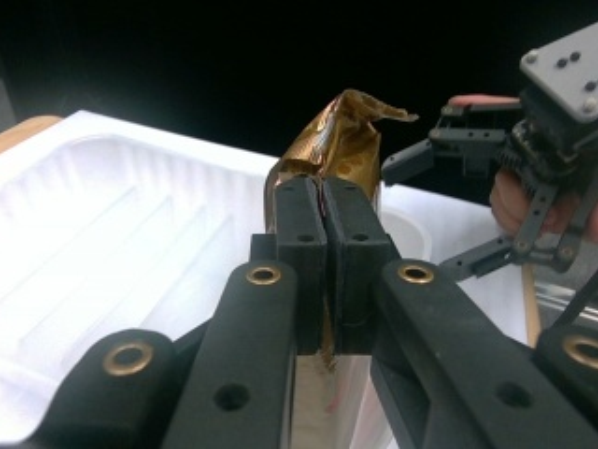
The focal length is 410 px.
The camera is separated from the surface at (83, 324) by 25 centimeters.
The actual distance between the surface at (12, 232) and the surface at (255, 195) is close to 14 centimeters.
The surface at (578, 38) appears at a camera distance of 22 centimeters.
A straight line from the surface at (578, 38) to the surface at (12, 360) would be 36 centimeters long.
